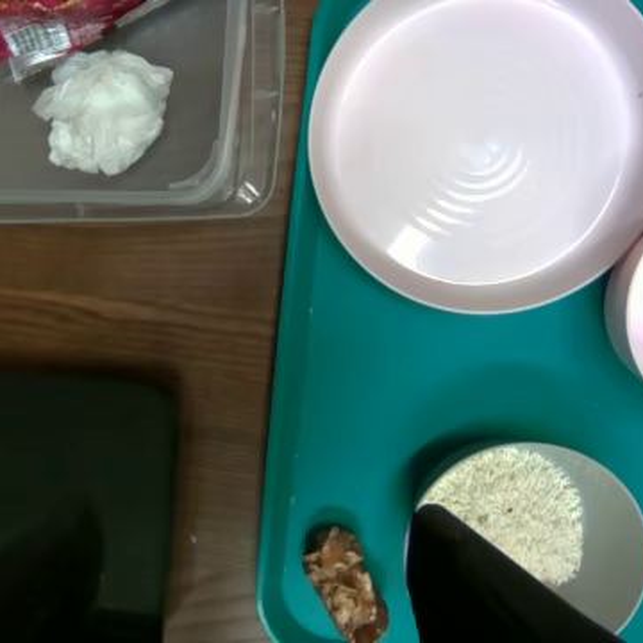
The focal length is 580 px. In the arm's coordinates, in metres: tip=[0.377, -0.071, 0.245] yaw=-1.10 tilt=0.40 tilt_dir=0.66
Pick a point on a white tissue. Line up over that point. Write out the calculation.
White tissue: at (108, 108)
Going straight down, the gripper lands at: (287, 357)
Offset right in the image ≈ -0.095 m
Offset up in the image ≈ 0.134 m
Image right, in the arm's axes = (cos(yaw), sin(yaw)) = (cos(-1.10), sin(-1.10)) = (0.454, -0.891)
Image up, in the arm's axes = (-sin(yaw), cos(yaw)) = (0.891, 0.454)
Move = offset right × image right + offset up × image up = -0.095 × (0.454, -0.891) + 0.134 × (0.891, 0.454) = (0.076, 0.145) m
New position = tip + move = (0.377, -0.071) + (0.076, 0.145) = (0.453, 0.074) m
Distance to move = √(0.076² + 0.145²) = 0.164 m
Lined up to begin with (within 0.02 m)? 0.164 ≥ 0.02, so no
